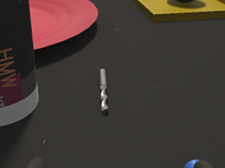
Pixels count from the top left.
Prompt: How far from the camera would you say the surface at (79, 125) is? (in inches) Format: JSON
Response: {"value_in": 8.1}

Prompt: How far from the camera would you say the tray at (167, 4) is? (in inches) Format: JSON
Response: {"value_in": 18.0}

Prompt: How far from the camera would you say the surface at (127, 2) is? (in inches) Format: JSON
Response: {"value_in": 18.6}

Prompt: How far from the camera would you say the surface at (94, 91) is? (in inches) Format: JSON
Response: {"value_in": 9.6}

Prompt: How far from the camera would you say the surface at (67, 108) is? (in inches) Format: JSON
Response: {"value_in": 8.8}

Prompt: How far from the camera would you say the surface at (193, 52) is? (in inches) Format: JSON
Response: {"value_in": 12.4}

